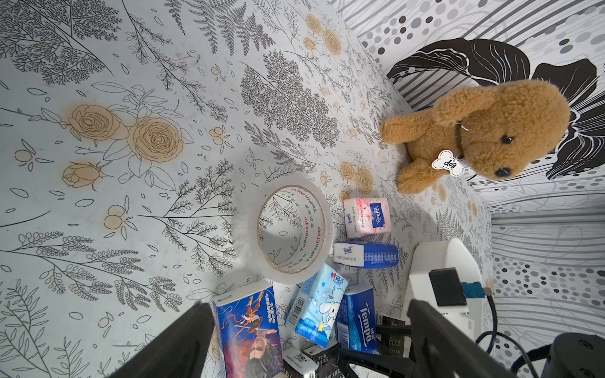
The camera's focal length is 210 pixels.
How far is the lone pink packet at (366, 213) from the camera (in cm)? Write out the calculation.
True span ≈ 4.8 cm
Opposite edges: (365, 198), (369, 234)
Span in the image = sqrt((369 - 365)^2 + (234 - 198)^2) = 36 px
Distance = focal length * true span / span in the image = 210 * 4.8 / 36 = 28.0 cm
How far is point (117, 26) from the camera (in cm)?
18.3
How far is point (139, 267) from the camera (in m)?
0.170
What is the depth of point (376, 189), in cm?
36.8
